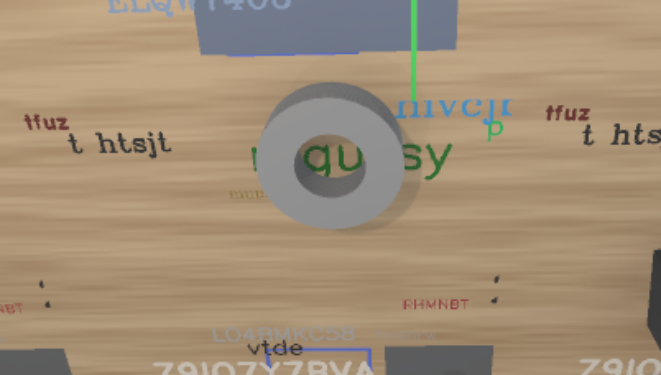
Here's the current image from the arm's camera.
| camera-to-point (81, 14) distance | 273 millimeters |
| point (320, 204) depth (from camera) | 290 millimeters |
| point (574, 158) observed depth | 289 millimeters |
